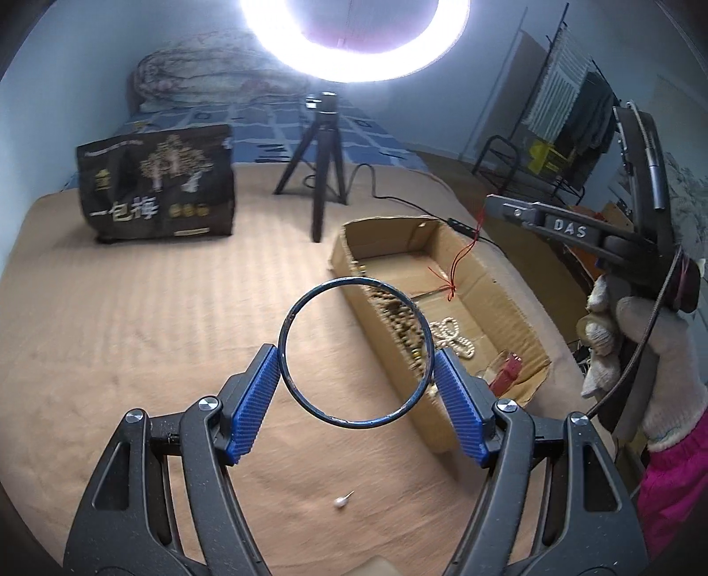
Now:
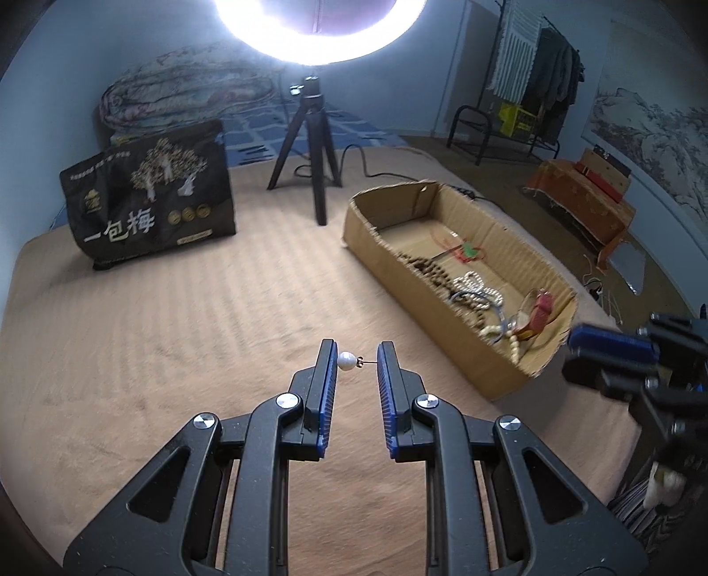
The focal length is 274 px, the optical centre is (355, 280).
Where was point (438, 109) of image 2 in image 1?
[471, 134]
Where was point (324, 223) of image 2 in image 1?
[318, 240]
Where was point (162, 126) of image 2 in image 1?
[191, 104]
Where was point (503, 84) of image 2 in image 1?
[539, 121]
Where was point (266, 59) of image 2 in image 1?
hidden
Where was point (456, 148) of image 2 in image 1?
[481, 176]
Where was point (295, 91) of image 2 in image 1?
[311, 105]
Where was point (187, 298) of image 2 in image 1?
[173, 291]
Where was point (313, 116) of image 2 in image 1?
[324, 133]
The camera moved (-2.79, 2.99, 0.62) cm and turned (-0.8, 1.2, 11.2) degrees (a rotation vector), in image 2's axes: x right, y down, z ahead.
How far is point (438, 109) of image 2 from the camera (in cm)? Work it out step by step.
In image 1: (471, 134)
Lens distortion: too large to triangulate
Estimated depth ≈ 178.1 cm
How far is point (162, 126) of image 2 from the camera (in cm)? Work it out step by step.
In image 1: (191, 104)
Lens distortion: too large to triangulate
Estimated depth ≈ 69.1 cm
